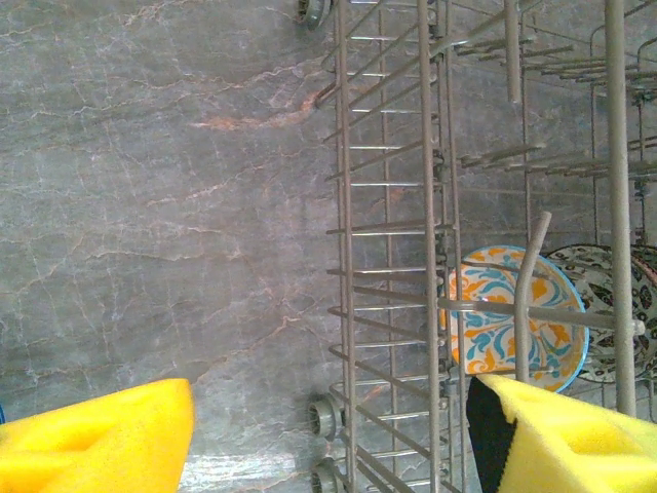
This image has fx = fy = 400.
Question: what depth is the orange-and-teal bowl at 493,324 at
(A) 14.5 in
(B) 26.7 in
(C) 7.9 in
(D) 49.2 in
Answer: (A) 14.5 in

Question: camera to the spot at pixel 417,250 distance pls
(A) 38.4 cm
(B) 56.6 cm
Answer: (A) 38.4 cm

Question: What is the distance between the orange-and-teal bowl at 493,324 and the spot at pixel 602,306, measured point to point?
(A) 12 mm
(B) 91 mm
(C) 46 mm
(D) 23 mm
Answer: (B) 91 mm

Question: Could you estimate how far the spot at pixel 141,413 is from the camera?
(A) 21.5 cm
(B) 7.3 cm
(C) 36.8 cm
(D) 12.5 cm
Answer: (B) 7.3 cm

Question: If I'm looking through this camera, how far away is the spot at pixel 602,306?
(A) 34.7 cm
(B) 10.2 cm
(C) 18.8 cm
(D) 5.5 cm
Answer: (A) 34.7 cm

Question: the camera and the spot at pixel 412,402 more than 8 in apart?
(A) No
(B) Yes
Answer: (B) Yes

